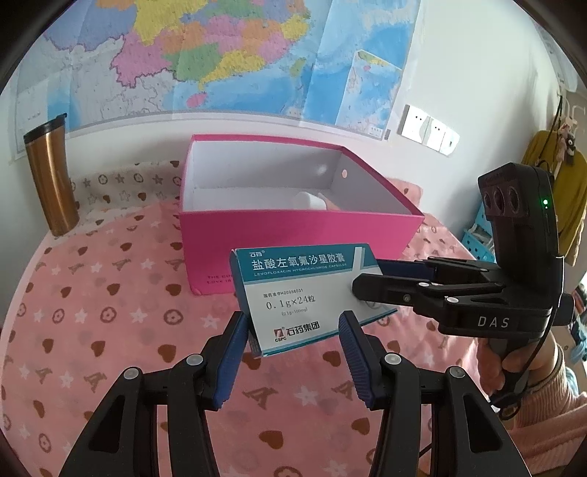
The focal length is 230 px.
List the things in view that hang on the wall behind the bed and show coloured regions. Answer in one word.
Map
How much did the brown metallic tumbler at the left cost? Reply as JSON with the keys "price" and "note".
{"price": null, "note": "The price can't be told from the photo."}
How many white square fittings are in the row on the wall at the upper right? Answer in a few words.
Three white fittings
Straight-line distance, the open pink box near (294, 235) to the pink patterned bed near (110, 330)? (in m)
0.213
What distance separates the pink patterned bed near (110, 330) from the camera? (in m)
0.163
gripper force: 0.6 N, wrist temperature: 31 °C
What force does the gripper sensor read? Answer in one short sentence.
The gripper force reads 0.6 N.
Would the open pink box near (294, 235) be more than 0.3 metres from the camera in this shot?
No.
